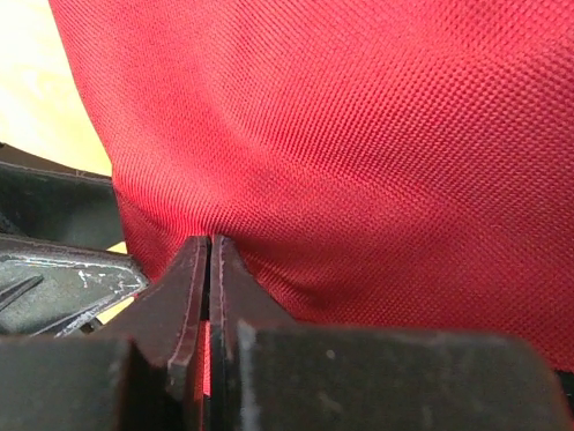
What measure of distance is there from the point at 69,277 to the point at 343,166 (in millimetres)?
98

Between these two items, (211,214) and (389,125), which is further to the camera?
(211,214)

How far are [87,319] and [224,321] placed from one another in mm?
105

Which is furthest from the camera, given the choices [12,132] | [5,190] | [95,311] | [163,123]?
[12,132]

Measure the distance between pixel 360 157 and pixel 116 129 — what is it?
0.077 m

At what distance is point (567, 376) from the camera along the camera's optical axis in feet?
0.372

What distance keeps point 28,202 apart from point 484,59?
0.572 ft

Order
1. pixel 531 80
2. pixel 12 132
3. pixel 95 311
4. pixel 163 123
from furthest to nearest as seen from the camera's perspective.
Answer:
1. pixel 12 132
2. pixel 95 311
3. pixel 163 123
4. pixel 531 80

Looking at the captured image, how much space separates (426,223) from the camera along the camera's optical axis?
115 mm

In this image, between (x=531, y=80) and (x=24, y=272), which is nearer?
(x=531, y=80)

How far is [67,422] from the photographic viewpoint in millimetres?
30

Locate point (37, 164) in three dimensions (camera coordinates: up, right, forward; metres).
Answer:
(0.020, -0.101, 0.188)

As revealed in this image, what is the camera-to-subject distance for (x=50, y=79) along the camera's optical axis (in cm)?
36.5

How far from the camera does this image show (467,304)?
4.82 inches

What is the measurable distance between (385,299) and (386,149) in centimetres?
4.4

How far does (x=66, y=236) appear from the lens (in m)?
0.201

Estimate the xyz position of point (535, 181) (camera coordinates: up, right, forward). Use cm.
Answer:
(0.6, 4.5, 9.9)

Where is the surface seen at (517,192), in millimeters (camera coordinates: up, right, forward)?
(5, 43, 101)

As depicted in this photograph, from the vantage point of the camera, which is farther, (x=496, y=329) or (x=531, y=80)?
(x=496, y=329)

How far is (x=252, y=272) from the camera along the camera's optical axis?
145 mm

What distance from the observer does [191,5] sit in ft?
0.387

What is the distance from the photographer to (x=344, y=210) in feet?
0.399

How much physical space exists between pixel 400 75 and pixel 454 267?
0.046 m
